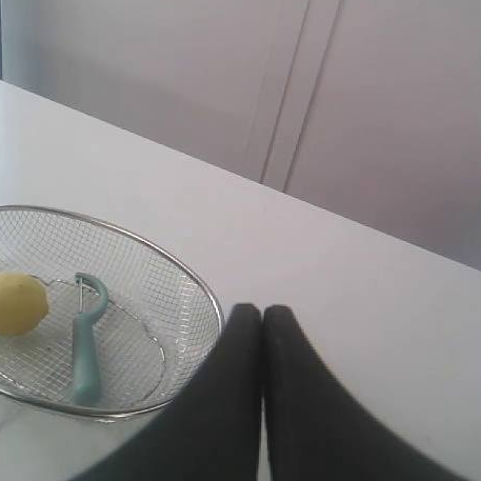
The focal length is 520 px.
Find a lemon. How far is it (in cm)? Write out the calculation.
Location: (7, 302)
Edge pixels: (8, 274), (8, 335)
Size in the image = 335 − 274 = 61 px
Physical size ≈ 5.5 cm
Depth = focal length × physical size / size in the image = 520 × 5.5 / 61 = 46.9 cm
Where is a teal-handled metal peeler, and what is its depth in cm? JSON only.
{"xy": [86, 383], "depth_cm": 45.0}
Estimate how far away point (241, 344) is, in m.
0.097
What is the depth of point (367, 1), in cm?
105.9
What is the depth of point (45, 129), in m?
0.846
